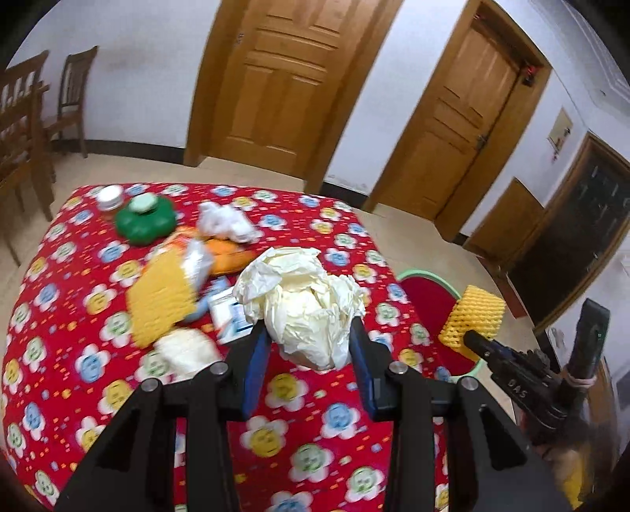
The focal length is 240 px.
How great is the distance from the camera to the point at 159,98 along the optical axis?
1062 mm

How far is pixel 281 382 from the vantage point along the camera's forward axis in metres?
0.205

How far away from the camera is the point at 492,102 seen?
1253mm

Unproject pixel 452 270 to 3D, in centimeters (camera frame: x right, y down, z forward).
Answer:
(108.6, 7.5, 165.7)

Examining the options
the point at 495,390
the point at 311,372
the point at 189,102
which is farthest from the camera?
the point at 189,102

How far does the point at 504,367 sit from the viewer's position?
0.421 ft

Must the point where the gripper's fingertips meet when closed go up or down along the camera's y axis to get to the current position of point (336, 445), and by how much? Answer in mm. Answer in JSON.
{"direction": "down", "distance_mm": 132}

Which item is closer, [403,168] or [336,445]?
[336,445]

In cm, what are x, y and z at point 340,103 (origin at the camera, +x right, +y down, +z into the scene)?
(16.8, -93.1, 121.7)

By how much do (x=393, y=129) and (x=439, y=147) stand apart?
1.918 feet

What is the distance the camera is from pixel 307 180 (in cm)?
162.0

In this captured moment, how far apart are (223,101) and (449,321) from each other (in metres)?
1.758

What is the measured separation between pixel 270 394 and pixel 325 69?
1686 millimetres

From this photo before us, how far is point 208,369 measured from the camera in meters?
0.072

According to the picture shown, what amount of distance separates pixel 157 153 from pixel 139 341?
171.7 centimetres

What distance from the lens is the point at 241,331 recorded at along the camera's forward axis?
20.3cm

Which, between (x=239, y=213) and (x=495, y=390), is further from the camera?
(x=495, y=390)

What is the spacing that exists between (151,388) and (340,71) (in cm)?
171.6

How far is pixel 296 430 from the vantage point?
17.4cm

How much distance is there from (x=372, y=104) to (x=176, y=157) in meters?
1.332

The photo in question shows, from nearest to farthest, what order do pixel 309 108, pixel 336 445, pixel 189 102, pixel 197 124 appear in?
pixel 336 445
pixel 189 102
pixel 197 124
pixel 309 108

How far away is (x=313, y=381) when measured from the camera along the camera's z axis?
216 millimetres

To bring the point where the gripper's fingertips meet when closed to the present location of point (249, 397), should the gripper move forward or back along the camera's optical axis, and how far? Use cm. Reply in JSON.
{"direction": "back", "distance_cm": 6.2}

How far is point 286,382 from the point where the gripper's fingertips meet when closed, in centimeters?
11.2

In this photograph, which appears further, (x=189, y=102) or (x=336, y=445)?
(x=189, y=102)

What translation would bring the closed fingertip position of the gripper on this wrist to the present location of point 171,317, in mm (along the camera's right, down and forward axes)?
(-114, 11, 38)

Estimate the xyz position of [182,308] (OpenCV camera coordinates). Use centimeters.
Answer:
(-10.3, 3.8, 17.1)
